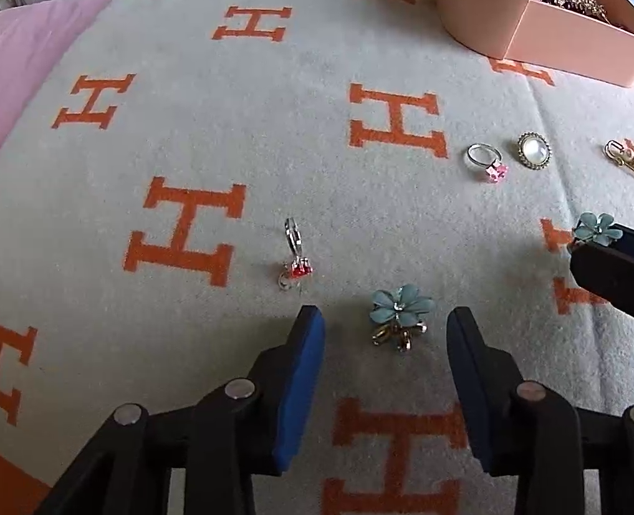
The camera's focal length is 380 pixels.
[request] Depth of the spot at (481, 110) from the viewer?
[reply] approx. 17.6 cm
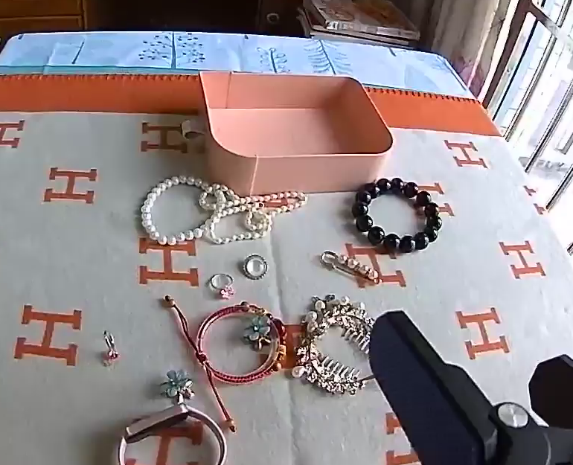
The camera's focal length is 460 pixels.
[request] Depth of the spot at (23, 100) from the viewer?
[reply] approx. 43.5 cm
